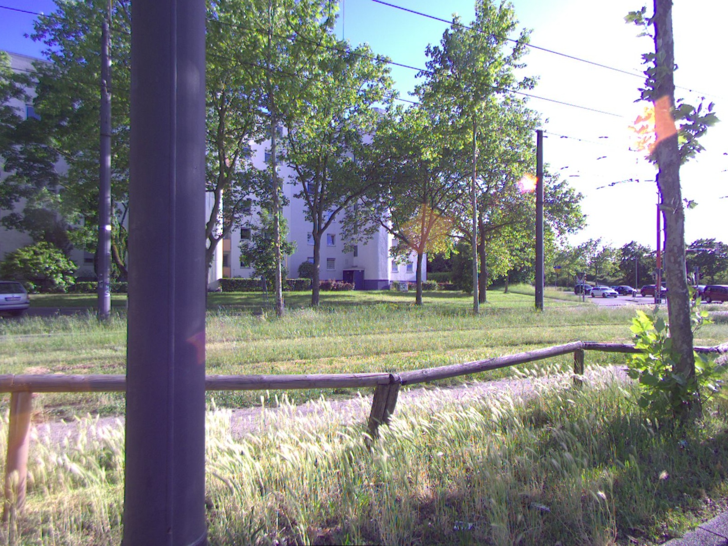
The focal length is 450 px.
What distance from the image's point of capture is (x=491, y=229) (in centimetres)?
4053

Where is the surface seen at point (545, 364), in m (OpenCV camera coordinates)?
(3.03, 1.47, 7.64)

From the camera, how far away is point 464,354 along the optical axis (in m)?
7.37

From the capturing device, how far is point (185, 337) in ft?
33.4

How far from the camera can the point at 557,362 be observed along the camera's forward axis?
7.81 metres

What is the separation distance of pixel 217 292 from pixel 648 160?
31.1m

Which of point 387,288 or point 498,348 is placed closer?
point 498,348

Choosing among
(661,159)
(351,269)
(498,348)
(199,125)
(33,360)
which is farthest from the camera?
(351,269)

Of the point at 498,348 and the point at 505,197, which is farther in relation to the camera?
the point at 505,197

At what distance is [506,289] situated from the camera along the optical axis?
55.8 meters

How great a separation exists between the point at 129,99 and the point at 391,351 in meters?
7.14

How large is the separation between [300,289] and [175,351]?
3147 cm

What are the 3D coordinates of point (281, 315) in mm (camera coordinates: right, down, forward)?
(-2746, 1360, 14794)

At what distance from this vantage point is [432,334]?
10.4m

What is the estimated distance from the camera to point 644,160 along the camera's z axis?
15.3 ft

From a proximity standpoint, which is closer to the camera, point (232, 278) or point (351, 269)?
point (232, 278)

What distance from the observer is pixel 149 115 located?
1.76 m

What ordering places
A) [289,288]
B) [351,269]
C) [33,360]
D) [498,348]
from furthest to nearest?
[351,269] > [289,288] > [498,348] > [33,360]

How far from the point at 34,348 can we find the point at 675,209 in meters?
10.2

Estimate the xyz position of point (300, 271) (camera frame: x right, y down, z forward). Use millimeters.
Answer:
(-6872, -151, 47966)

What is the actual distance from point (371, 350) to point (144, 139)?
24.5 ft

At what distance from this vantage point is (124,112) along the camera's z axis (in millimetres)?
1770

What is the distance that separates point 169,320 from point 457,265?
1555 inches
